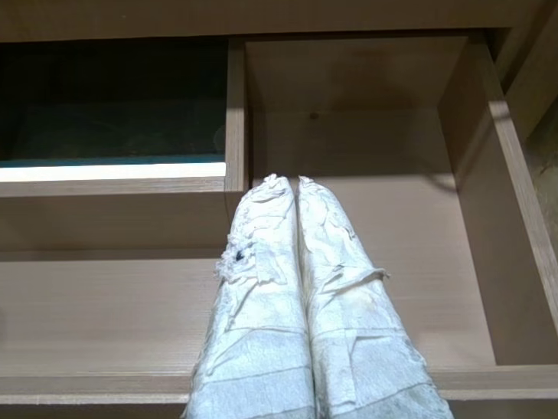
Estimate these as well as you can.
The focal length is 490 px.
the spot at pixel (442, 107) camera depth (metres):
0.65
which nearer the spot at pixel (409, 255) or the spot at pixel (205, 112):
spot at pixel (409, 255)
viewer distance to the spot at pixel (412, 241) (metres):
0.57
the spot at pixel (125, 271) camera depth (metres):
0.55
